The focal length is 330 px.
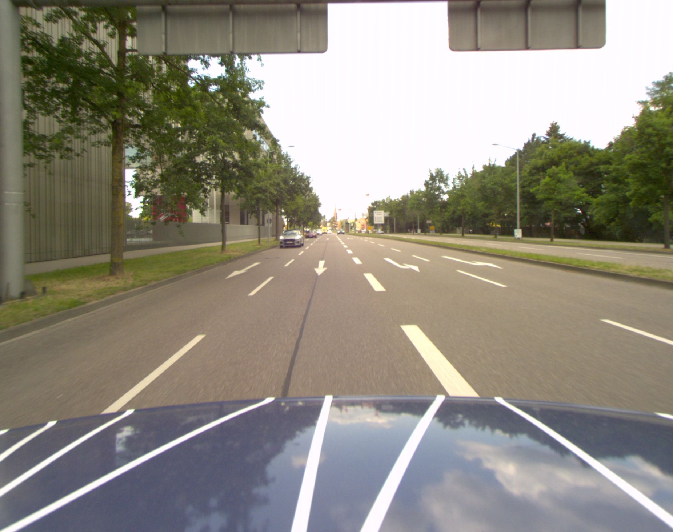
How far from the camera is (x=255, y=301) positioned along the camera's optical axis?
7.88m

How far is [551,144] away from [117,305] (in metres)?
53.8

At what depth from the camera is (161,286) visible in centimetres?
973

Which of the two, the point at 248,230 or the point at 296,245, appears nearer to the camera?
the point at 296,245

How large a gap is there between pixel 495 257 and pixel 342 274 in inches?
289

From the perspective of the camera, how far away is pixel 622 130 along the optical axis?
94.6 feet

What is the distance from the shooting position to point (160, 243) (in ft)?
82.4

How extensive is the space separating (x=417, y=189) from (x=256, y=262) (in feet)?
189

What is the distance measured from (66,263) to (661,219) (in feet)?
122

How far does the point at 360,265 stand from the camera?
1423 cm

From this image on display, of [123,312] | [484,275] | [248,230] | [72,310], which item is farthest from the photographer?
[248,230]

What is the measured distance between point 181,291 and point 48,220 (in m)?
11.1

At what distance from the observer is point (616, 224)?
32951mm

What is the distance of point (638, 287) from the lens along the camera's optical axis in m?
7.86

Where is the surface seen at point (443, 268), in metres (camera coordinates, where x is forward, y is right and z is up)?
(12.27, 3.90, -0.05)

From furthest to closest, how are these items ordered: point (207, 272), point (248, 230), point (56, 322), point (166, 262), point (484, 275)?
point (248, 230) → point (166, 262) → point (207, 272) → point (484, 275) → point (56, 322)

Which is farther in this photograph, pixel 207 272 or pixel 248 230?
pixel 248 230

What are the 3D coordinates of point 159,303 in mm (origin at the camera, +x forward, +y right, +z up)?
(7995, -4257, -872)

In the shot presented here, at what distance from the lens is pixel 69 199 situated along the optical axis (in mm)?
16168

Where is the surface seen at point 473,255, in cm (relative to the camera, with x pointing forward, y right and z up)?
(1660, 677, 59)

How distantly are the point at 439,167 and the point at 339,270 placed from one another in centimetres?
5216

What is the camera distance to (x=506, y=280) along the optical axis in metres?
9.43

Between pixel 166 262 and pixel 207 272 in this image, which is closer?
pixel 207 272
